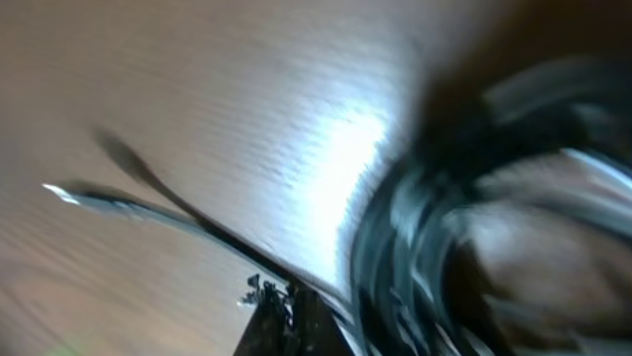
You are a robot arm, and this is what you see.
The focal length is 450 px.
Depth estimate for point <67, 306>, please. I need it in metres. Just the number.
0.251
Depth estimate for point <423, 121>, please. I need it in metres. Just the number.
0.128
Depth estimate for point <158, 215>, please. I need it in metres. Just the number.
0.187
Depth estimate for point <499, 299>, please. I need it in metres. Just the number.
0.142
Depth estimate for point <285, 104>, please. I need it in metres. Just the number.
0.142
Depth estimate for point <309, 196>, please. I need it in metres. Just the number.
0.153
